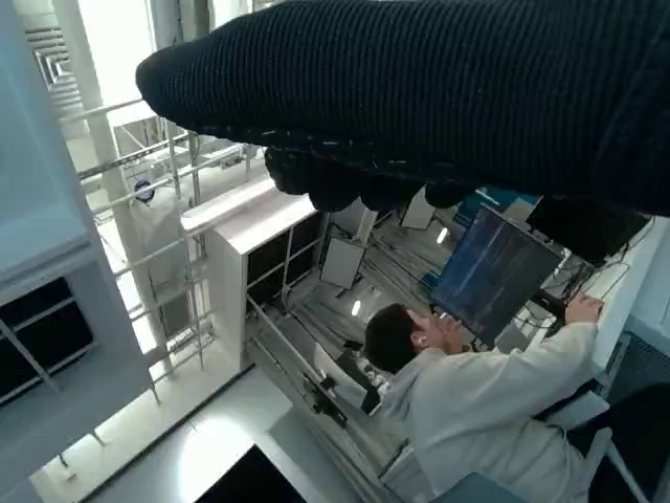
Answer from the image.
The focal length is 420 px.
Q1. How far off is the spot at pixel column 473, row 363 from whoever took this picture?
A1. About 97.7 centimetres from the camera.

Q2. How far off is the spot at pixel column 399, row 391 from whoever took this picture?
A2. About 106.8 centimetres from the camera.

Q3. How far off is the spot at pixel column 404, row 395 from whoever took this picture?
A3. About 106.5 centimetres from the camera.

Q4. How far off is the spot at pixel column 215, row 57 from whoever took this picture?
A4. About 7.7 centimetres from the camera.

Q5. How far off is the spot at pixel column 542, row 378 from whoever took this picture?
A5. About 91.0 centimetres from the camera.

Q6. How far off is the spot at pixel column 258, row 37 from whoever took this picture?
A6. About 7.3 centimetres from the camera.

